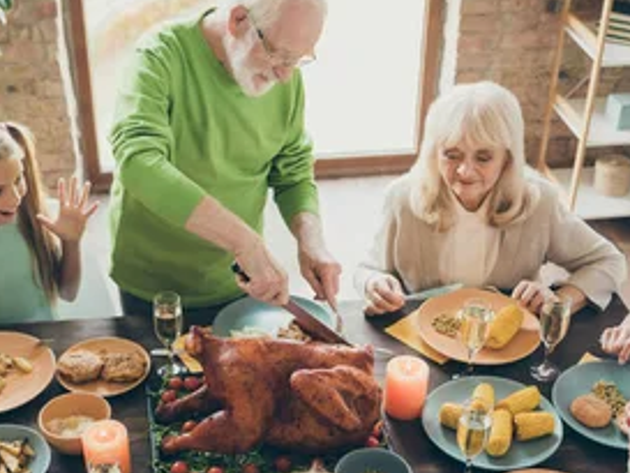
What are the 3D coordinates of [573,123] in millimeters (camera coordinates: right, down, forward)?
(1152, -499, 4750)

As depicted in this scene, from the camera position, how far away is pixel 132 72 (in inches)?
103

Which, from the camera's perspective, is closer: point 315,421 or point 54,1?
point 315,421

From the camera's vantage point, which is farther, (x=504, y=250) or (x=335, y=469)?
(x=504, y=250)

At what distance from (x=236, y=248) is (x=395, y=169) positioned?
296cm

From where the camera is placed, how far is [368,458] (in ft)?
6.86

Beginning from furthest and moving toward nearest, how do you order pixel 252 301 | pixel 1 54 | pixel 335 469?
pixel 1 54 > pixel 252 301 > pixel 335 469

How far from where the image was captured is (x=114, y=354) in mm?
2458

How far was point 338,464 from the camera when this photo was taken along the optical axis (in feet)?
6.84

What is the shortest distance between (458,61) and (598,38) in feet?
2.14

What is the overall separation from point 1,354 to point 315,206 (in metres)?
1.00

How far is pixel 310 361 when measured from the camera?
87.1 inches

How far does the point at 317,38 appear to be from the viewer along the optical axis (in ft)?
8.42

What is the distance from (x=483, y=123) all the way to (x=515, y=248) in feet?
1.26

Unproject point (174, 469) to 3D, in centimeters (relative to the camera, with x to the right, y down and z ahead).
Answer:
(-29, 48, 210)

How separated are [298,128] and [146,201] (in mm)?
621

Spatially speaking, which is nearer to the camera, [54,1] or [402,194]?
[402,194]

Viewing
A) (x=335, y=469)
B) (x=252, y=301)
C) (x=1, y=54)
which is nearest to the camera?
(x=335, y=469)

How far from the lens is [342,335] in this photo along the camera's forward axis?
8.40ft

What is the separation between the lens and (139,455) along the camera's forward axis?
2168 mm

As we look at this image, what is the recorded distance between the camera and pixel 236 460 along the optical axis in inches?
84.2

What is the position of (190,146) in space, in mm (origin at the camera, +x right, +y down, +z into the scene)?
(-333, -238, 2769)

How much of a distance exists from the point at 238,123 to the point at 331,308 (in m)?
0.56
